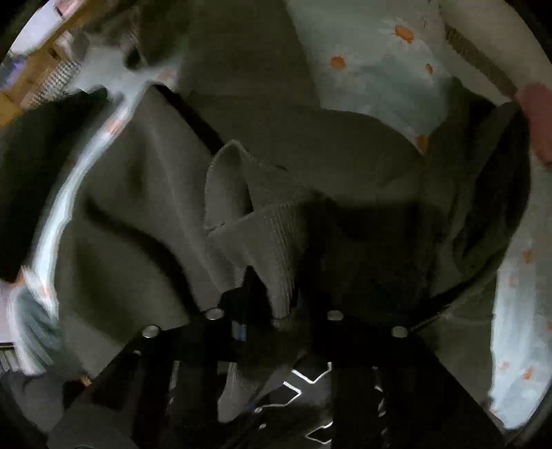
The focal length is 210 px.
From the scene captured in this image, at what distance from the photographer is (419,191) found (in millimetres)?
157

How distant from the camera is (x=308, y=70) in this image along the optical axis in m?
0.173

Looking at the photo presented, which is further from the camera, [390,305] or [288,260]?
[390,305]

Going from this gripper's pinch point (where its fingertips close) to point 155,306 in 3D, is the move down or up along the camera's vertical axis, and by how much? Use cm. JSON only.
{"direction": "down", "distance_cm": 3.9}

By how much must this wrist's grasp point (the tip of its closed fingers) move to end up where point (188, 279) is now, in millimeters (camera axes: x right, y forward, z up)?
(-80, 49, -12)

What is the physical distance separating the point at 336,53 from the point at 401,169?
0.144m

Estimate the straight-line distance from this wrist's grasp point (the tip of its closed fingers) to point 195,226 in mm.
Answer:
77

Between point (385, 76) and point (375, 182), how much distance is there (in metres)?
0.132

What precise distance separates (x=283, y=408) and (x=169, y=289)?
6.00 inches

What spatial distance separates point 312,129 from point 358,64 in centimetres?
11.1

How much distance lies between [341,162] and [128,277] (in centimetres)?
22.5

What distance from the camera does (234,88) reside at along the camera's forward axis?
0.178 meters

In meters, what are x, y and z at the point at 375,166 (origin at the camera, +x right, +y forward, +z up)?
(0.086, 0.165, 0.051)

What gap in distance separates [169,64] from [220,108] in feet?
0.463

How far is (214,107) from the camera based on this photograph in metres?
0.177

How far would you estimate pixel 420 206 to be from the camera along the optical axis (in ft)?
0.512

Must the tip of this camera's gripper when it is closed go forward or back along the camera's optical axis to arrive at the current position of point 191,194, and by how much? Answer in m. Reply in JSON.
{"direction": "forward", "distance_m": 0.029}

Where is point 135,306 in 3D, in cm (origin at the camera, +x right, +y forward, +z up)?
(-13.9, 16.6, -8.0)

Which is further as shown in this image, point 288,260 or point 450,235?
point 450,235

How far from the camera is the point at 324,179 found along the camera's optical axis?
0.166 metres

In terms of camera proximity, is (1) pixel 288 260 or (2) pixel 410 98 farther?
(2) pixel 410 98

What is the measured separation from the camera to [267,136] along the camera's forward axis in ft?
0.566

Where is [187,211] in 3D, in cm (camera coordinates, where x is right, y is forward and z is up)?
(-6.9, 15.8, 1.1)

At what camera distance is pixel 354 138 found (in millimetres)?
169

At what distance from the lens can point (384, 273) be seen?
0.155 metres
